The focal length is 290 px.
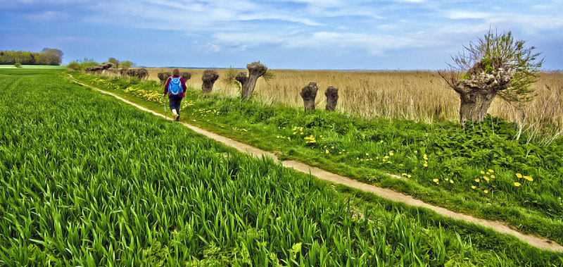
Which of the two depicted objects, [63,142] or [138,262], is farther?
[63,142]

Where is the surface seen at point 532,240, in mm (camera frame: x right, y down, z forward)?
(2981, 1271, 3477)

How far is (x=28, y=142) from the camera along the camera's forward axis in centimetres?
525

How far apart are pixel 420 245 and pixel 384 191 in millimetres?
2376

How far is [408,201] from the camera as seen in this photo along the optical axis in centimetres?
446

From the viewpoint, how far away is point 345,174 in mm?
5539

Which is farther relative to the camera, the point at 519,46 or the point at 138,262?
the point at 519,46

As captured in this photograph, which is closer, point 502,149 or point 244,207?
point 244,207

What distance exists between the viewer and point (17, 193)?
10.6ft

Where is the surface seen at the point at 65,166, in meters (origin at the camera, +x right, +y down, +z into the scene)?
(-2.95, 0.45, 4.01)

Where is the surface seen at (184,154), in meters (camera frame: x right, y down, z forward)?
(-1.49, 0.32, 4.50)

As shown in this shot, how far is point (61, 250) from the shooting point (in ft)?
7.53

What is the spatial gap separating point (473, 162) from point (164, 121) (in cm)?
873

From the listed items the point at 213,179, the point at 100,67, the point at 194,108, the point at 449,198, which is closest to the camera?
the point at 213,179

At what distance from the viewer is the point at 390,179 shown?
5.15m

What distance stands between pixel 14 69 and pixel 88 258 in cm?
8592

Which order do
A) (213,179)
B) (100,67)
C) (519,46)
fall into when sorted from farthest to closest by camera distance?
(100,67), (519,46), (213,179)

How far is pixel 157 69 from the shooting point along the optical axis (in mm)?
62531

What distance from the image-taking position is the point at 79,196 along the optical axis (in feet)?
10.5

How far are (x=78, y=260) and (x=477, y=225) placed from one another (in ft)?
13.8

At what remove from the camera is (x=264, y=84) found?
18.0 metres

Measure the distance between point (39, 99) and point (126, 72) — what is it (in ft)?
64.1

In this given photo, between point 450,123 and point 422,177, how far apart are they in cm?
318
